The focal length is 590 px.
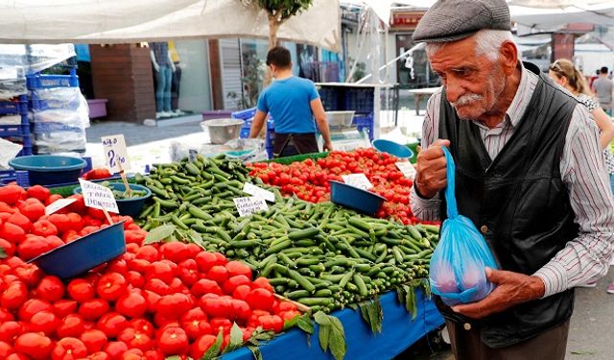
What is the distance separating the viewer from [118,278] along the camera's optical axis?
104 inches

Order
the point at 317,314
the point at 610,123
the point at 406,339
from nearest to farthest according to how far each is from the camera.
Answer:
the point at 317,314
the point at 406,339
the point at 610,123

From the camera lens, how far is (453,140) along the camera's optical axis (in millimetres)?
2061

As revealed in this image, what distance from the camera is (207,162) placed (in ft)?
16.1

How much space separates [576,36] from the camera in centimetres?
2120

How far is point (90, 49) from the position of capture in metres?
15.7

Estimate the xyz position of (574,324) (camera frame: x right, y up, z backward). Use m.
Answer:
(2.27, -1.22, -5.06)

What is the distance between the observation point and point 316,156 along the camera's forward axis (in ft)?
20.5

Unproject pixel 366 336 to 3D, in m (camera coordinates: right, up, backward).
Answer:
(0.34, -0.88, -3.36)

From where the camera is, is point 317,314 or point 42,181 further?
point 42,181

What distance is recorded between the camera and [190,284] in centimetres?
298

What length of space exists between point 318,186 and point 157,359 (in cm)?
316

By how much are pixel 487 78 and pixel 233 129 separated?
4.79 metres

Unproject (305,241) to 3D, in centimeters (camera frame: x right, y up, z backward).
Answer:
(-1, -38, -370)

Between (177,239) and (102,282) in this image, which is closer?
(102,282)

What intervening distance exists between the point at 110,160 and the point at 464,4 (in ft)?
9.24

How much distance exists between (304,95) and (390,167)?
1449 millimetres

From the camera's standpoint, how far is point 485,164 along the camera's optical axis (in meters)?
1.93

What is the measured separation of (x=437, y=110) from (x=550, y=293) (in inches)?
28.4

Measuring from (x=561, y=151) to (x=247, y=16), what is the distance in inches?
199

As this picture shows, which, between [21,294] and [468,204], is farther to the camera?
[21,294]

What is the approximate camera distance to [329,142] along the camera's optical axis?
709 cm

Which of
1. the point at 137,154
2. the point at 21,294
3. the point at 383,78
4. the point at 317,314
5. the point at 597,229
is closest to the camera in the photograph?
the point at 597,229
